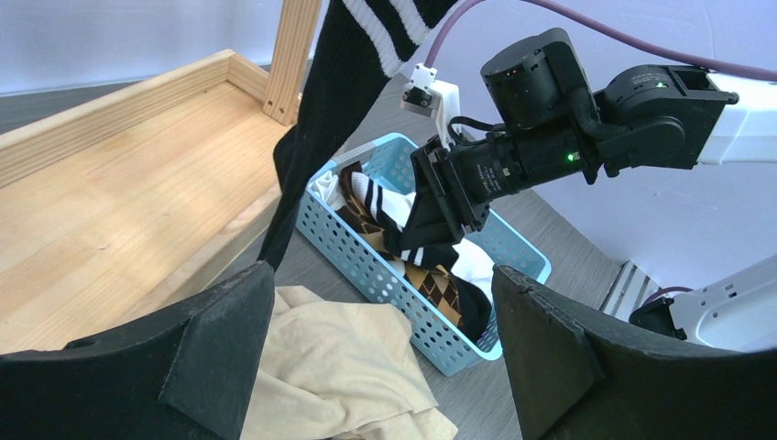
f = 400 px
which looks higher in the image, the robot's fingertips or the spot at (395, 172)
The spot at (395, 172)
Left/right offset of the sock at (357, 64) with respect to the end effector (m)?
Left 0.011 m
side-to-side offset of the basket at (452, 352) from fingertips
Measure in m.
Right 0.072 m
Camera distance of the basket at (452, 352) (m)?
0.426 m
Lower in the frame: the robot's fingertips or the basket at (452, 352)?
The basket at (452, 352)
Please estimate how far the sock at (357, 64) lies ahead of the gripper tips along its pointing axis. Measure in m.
0.079 m
